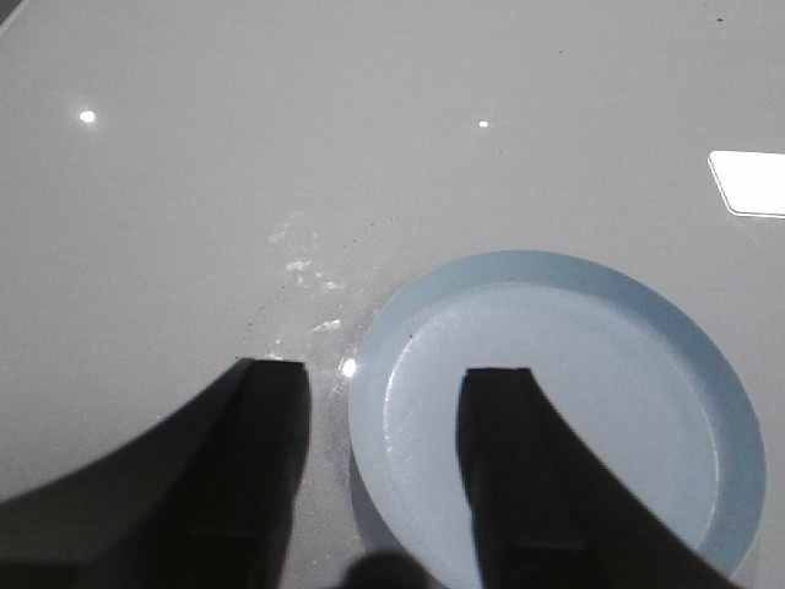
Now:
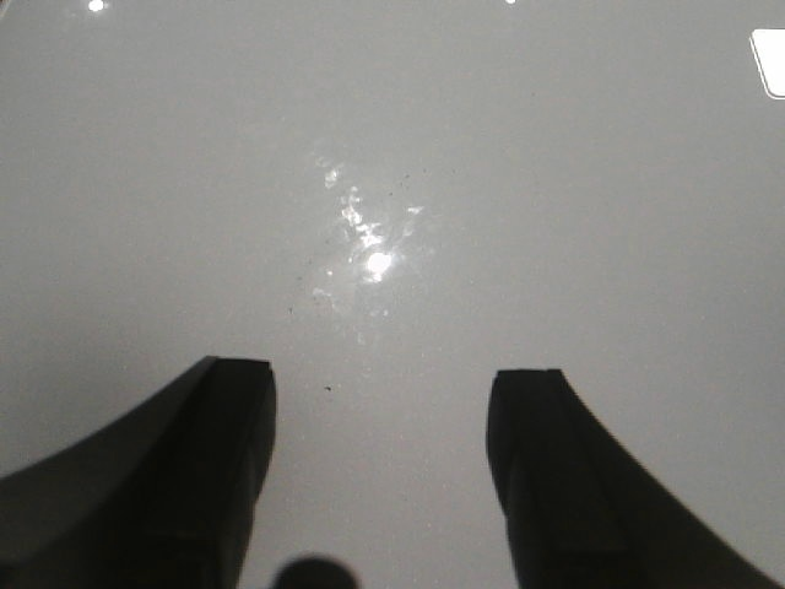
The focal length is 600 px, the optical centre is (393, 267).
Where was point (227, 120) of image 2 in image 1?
[190, 169]
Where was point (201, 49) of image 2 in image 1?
[171, 105]
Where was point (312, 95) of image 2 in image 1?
[279, 148]
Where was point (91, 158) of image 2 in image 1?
[40, 201]
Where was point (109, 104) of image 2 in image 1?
[68, 151]
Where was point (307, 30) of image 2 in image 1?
[279, 92]
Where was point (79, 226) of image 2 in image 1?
[15, 266]
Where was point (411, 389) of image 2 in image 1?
[369, 444]
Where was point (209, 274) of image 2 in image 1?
[151, 317]
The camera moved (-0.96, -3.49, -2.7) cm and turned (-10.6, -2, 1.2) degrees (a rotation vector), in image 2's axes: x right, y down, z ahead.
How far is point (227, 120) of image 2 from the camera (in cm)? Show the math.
Same point in image 1: (190, 169)
Lens distortion: small
With the camera's turn undone = (190, 169) rotated by (10.6, 2, -1.2) degrees = (201, 56)
Disparity in y = 56 - 120 = -64 px
Pixels from centre = 56 - 267 = -211 px
Depth = (focal length × move down - pixels from centre × move ahead) / disparity = (600 × (-3.49) - (-211) × (-2.7)) / (-64) = (-2094 - 569.7) / (-64) = -2663.7 / (-64) = 41.6 cm
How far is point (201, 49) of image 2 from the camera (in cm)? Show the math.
Same point in image 1: (171, 105)
Lens distortion: small
With the camera's turn undone = (171, 105) rotated by (10.6, 2, -1.2) degrees = (175, -14)
Disparity in y = -14 - 49 = -63 px
Pixels from centre = -14 - 267 = -281 px
Depth = (focal length × move down - pixels from centre × move ahead) / disparity = (600 × (-3.49) - (-281) × (-2.7)) / (-63) = (-2094 - 758.7) / (-63) = -2852.7 / (-63) = 45.3 cm
